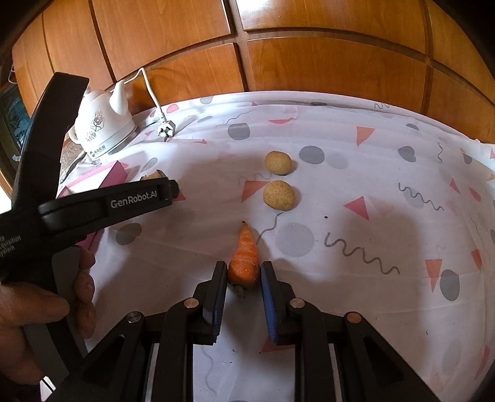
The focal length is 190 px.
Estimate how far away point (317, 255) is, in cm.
13.1
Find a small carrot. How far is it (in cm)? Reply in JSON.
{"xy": [243, 272], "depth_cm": 11.1}
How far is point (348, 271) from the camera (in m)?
0.117
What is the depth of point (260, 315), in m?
0.109
